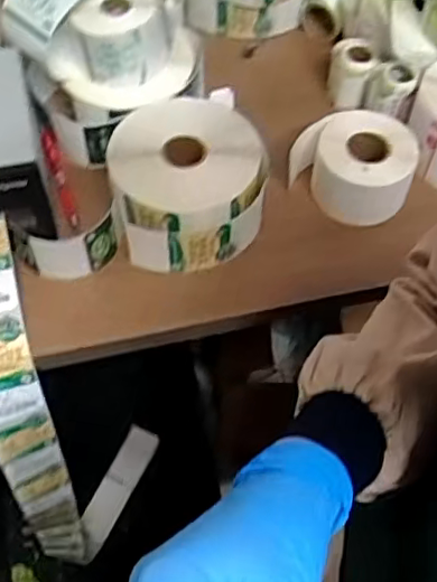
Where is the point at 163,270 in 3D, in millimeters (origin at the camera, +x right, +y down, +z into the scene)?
(-57, -21, 704)

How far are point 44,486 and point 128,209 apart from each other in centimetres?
36.2

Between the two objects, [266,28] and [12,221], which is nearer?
[12,221]

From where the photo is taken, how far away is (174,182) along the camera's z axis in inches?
26.89

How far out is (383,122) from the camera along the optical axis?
720mm

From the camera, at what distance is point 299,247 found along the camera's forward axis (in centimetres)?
72.5

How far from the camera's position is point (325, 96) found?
82.2cm

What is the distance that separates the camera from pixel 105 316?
2.190ft

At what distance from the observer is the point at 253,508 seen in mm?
301

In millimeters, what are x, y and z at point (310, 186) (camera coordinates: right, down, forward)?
(98, -111, 737)

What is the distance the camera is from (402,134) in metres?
0.715

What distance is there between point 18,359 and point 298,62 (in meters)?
0.518

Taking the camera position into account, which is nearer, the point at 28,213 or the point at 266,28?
the point at 28,213

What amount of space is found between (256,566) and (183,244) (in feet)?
1.390

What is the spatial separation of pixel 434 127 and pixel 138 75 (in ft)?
1.035

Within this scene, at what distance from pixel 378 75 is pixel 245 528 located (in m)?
0.601

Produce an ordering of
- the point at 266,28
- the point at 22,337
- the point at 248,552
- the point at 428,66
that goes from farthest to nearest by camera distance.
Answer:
the point at 266,28 > the point at 428,66 > the point at 22,337 > the point at 248,552

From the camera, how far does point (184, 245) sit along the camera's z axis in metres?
0.669

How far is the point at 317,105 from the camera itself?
82.4 cm

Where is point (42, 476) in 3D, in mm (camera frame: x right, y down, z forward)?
(-207, 218, 795)

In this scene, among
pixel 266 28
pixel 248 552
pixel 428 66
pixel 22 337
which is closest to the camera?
pixel 248 552

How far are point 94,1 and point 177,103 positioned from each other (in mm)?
124

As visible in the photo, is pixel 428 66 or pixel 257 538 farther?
pixel 428 66
